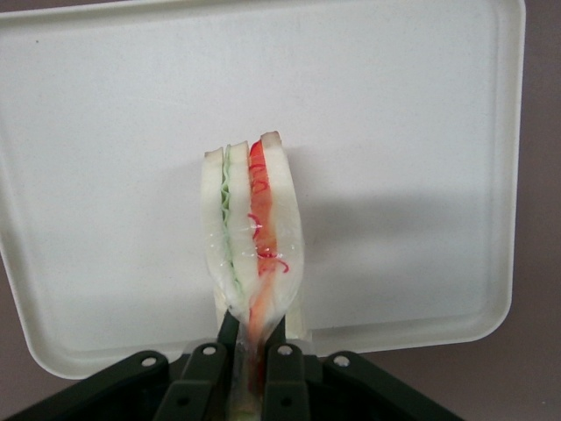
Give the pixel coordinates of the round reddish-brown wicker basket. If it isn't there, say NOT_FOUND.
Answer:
NOT_FOUND
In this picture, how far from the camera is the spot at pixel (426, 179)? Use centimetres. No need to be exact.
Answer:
About 25 cm
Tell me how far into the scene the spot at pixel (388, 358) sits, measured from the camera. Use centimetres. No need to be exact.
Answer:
About 28 cm
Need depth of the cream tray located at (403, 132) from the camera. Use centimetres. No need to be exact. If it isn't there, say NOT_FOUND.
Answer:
About 24 cm
